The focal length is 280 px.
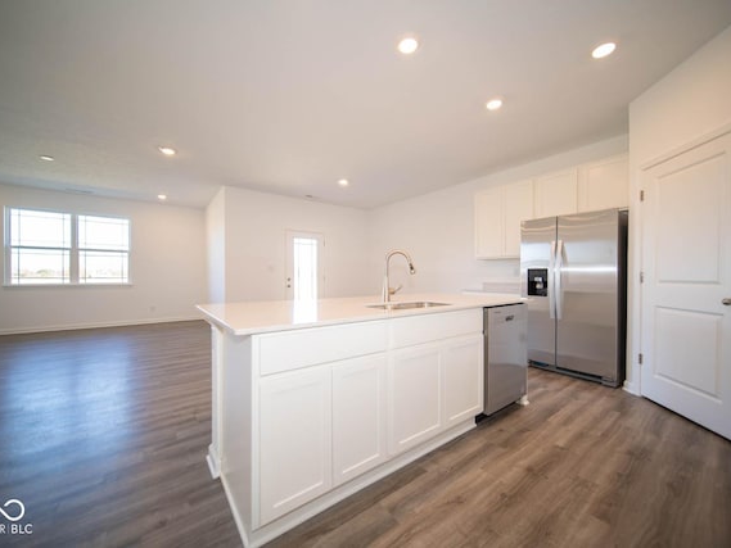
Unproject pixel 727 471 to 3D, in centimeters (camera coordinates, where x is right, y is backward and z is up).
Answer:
(203, -159, -111)

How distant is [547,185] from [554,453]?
117 inches

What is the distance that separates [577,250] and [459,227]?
2.12 m

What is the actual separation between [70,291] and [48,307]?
0.41m

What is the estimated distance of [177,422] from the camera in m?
2.15

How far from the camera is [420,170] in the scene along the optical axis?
426 centimetres

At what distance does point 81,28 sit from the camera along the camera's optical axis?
5.82 feet

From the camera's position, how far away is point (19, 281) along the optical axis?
521 centimetres

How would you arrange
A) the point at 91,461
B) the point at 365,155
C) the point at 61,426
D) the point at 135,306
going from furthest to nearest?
the point at 135,306, the point at 365,155, the point at 61,426, the point at 91,461

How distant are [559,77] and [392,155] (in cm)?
192

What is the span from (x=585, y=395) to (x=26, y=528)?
3.77m

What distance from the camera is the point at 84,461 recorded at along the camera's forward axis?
1.70 meters

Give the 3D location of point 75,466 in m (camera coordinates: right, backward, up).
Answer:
(-1.71, -1.65, -1.14)

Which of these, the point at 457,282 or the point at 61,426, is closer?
the point at 61,426

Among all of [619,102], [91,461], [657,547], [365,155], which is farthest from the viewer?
[365,155]

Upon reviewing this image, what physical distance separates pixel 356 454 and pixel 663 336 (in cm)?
269

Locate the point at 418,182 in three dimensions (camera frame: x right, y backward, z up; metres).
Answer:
(0.91, -4.88, 1.58)

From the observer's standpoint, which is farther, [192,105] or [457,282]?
[457,282]

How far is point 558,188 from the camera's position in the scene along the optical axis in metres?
3.38

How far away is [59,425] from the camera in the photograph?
6.87 feet

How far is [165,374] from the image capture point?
3165 mm

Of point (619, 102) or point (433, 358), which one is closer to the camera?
point (433, 358)

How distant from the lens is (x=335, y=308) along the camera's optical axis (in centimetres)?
177
